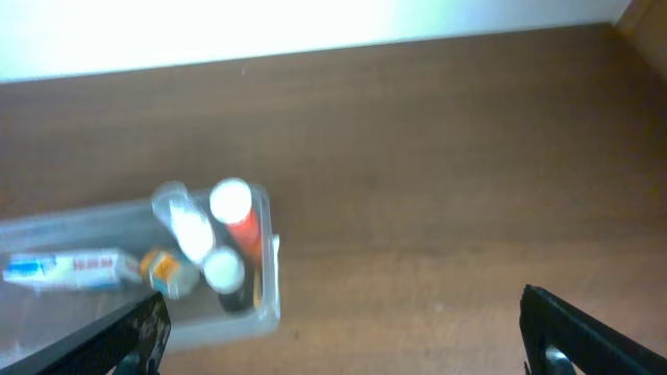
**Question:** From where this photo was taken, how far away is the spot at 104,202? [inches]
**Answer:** approximately 18.3 inches

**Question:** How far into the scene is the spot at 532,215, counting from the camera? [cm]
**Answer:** approximately 41.2 centimetres

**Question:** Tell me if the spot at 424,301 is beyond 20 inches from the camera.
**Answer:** no

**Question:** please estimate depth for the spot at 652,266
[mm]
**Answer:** approximately 368 millimetres

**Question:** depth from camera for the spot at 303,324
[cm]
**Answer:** approximately 35.9 centimetres

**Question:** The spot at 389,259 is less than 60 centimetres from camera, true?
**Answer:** yes

